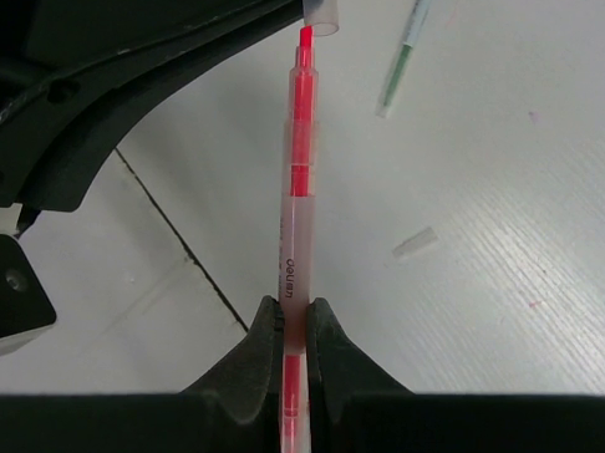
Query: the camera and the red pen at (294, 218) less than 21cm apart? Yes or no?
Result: Yes
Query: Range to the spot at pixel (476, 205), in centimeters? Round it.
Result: 34cm
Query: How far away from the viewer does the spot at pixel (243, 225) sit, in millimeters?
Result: 389mm
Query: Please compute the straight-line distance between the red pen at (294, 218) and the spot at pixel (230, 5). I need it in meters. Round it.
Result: 0.06m
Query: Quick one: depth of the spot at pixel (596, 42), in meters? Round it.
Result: 0.33m
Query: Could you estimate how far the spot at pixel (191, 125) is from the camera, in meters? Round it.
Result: 0.40m
